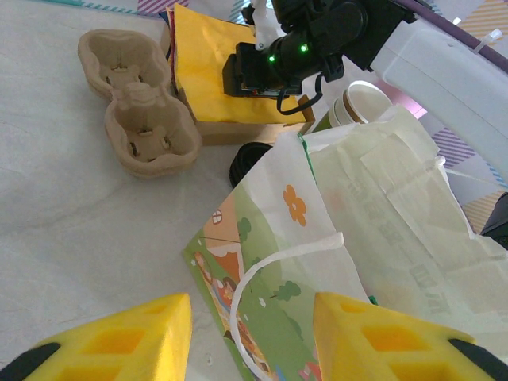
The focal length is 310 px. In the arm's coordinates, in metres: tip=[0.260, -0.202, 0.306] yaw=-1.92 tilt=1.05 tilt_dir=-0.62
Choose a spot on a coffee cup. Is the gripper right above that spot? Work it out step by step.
Coffee cup: pixel (360, 98)
Where the gripper would land: (131, 355)
Error right in the picture ≈ 0.234 m
Error up in the picture ≈ 0.320 m
Picture right, in the arm's axes = (cos(yaw), sin(yaw)) = (cos(-1.92), sin(-1.92)) = (-0.342, -0.940)
Picture up, in the arm's axes = (-sin(yaw), cos(yaw)) = (0.940, -0.342)
Move = error right · picture right + error up · picture up = 0.234 · (-0.342, -0.940) + 0.320 · (0.940, -0.342) = (0.221, -0.329) m
New position = tip + move = (0.260, -0.202) + (0.221, -0.329) = (0.481, -0.531) m
Distance to move = √(0.221² + (-0.329)²) = 0.396 m
Lined up (within 0.02 m)? 0.396 ≥ 0.02, so no
